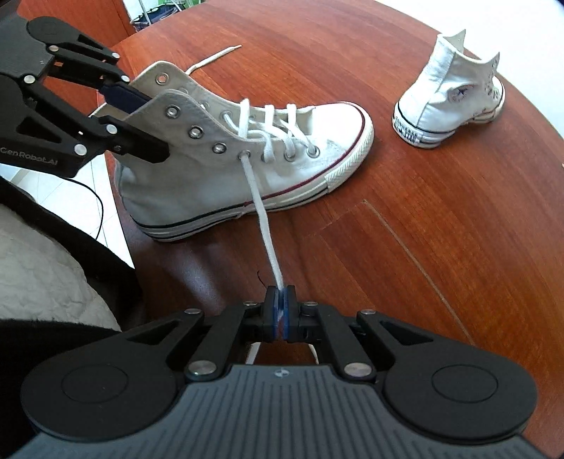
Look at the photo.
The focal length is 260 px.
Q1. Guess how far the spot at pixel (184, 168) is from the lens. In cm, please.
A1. 18.4

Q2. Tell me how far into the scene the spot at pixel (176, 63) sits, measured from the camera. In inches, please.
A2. 15.2

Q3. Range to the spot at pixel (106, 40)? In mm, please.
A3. 1171

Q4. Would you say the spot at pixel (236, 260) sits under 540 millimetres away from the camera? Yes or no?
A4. Yes

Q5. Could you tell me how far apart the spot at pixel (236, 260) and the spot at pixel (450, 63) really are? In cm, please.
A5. 26.5

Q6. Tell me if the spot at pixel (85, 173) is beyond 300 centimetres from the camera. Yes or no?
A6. No

